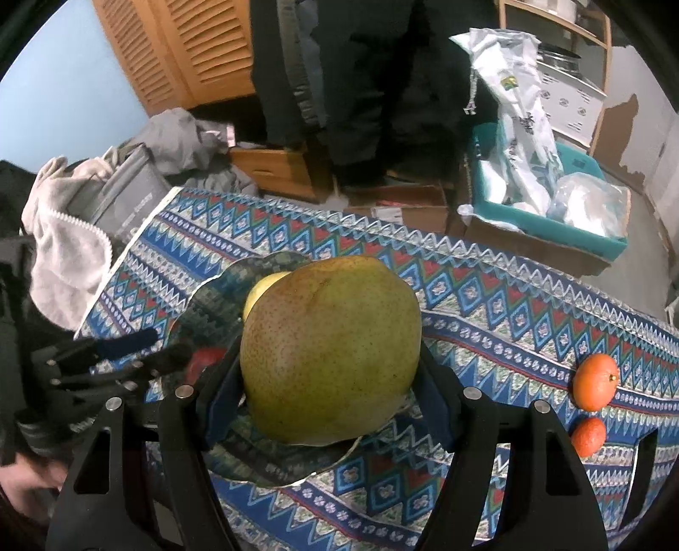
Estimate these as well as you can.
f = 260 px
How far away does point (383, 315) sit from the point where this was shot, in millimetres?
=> It's 80mm away.
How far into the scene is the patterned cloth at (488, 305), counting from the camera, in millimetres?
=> The patterned cloth at (488, 305) sits about 232mm away.
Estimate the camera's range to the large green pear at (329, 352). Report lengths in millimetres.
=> It's about 75mm away.
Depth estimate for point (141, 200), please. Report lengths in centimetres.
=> About 46.1cm.
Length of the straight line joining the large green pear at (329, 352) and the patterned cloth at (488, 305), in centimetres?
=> Estimated: 22.7cm.
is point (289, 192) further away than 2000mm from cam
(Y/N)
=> N
